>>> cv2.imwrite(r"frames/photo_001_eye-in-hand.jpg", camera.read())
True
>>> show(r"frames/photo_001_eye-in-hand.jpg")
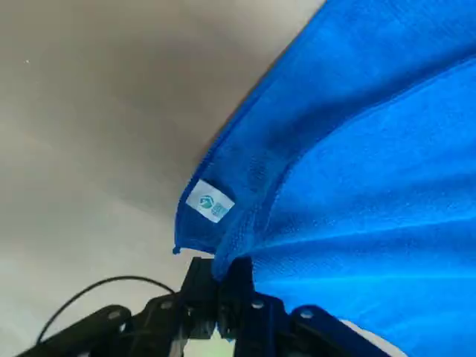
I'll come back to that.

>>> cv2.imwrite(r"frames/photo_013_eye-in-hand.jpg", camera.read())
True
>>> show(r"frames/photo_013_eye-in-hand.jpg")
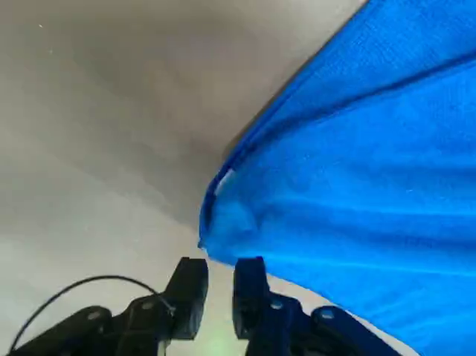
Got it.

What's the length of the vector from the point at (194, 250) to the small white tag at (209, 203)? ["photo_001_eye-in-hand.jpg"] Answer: I'd say 2.4 inches.
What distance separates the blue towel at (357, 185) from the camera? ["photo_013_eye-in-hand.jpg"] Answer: Somewhere near 7.2 inches.
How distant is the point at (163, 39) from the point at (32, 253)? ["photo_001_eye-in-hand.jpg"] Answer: That's roughly 9.0 inches.
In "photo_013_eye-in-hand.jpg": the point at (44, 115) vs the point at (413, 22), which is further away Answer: The point at (44, 115), I'd say.
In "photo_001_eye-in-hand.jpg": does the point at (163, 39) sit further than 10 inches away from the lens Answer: nope
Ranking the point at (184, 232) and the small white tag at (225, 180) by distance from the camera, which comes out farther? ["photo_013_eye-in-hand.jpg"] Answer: That's the point at (184, 232).
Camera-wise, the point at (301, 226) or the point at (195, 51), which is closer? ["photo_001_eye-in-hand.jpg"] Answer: The nearer one is the point at (195, 51).
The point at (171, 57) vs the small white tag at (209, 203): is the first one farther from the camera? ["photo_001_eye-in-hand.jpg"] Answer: nope
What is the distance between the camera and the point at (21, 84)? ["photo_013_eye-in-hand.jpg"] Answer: The depth is 6.4 inches.
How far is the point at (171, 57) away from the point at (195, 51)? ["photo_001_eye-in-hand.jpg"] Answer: ~0.6 inches
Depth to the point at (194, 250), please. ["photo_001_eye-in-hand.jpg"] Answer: About 9.6 inches.
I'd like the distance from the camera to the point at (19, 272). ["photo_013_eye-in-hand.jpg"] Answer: It's roughly 10.4 inches from the lens.
